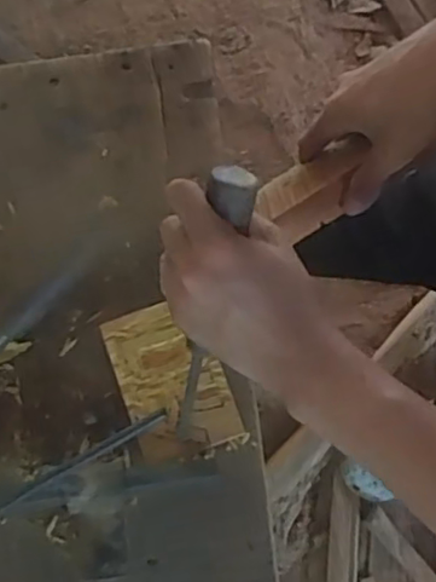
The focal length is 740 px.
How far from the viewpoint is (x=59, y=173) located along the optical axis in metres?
0.677

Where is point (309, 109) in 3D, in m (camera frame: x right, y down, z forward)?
(0.198, -0.389, 1.571)

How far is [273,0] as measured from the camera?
1712 millimetres

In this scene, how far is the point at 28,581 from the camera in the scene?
58.8 cm

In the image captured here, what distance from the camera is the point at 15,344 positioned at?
0.635 meters

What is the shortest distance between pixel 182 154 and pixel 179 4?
3.892ft

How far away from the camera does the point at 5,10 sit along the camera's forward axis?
1.691 metres

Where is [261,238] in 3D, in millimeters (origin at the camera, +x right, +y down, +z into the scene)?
(28, -33, 472)

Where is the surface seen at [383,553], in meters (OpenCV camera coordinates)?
(0.296, 0.467, 1.319)

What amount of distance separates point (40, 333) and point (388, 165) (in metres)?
0.327

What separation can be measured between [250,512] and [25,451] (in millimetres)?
192

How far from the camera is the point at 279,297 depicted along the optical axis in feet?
1.435

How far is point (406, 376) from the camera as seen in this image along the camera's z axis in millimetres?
1396

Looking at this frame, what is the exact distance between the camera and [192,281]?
0.447m

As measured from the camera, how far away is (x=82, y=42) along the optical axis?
5.519 feet

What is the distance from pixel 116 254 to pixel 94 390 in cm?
12.1
